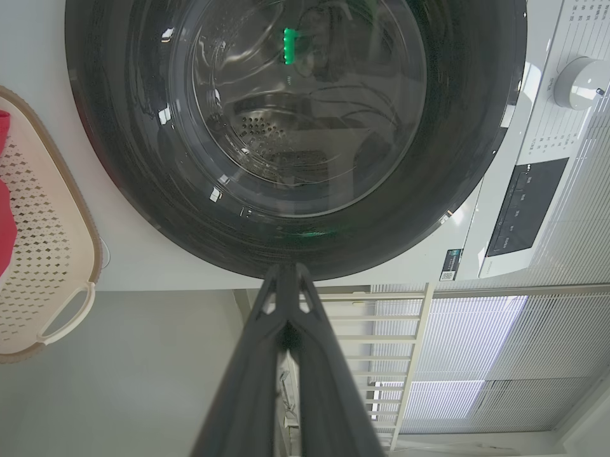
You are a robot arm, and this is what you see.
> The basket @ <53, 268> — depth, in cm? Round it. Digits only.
45
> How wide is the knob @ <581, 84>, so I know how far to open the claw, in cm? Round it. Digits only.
5
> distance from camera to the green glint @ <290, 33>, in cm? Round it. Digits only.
35
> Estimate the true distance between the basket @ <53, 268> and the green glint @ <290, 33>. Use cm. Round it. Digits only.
46
